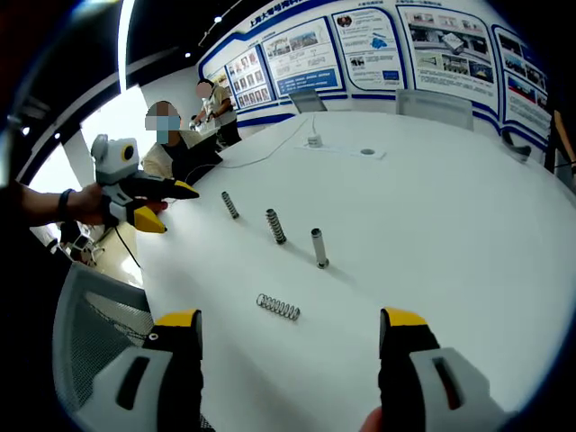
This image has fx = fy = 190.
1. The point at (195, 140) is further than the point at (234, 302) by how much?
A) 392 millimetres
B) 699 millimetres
B
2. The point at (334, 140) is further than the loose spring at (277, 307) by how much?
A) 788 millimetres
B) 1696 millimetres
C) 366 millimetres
C
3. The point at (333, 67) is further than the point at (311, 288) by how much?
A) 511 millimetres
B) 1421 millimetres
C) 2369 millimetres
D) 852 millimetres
B
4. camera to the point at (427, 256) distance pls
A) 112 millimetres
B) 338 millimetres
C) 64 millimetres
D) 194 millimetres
D
